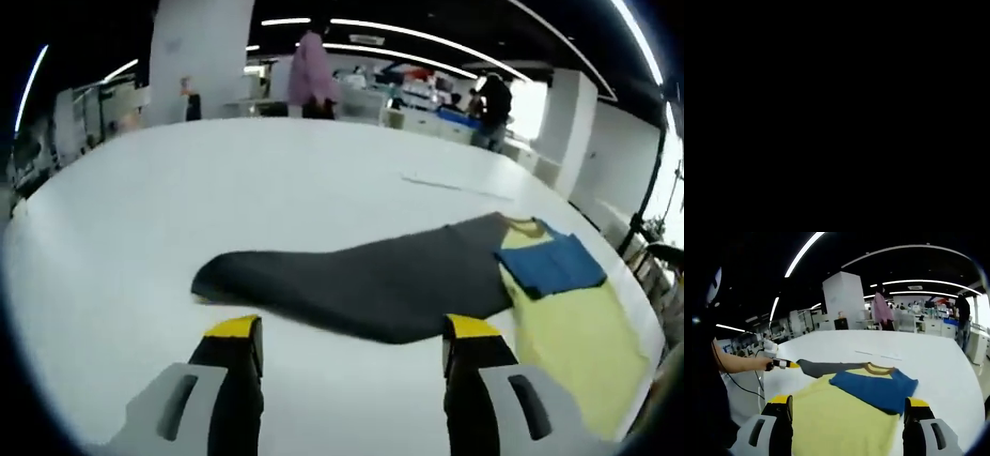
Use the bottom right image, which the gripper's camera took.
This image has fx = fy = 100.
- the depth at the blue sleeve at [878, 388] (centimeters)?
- Depth: 29 cm.
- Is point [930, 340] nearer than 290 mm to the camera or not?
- no
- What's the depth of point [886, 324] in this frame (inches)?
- 67 in from the camera.
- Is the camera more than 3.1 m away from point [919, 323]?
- no
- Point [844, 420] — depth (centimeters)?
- About 21 cm.
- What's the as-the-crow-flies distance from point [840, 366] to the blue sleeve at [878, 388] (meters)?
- Estimated: 0.22 m.
